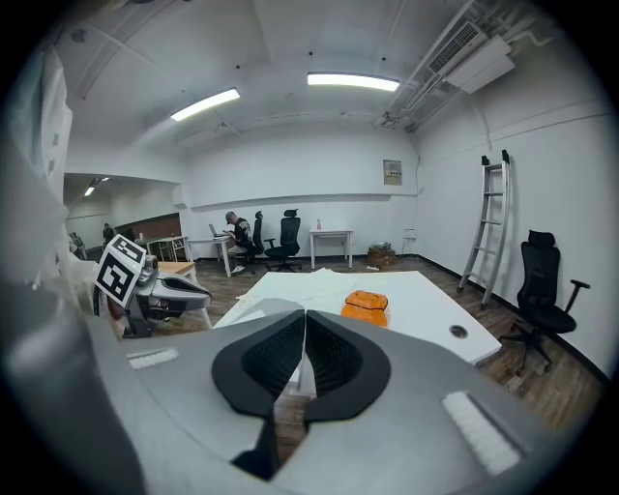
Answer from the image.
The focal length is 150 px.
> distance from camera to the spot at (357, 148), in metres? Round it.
2.37 m
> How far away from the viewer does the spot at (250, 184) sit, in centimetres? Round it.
263 cm
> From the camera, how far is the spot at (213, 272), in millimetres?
2450 mm
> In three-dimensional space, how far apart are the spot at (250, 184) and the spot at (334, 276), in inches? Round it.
106 in
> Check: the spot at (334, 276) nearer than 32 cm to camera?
no
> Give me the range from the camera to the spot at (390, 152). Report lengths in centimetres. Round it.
233 cm
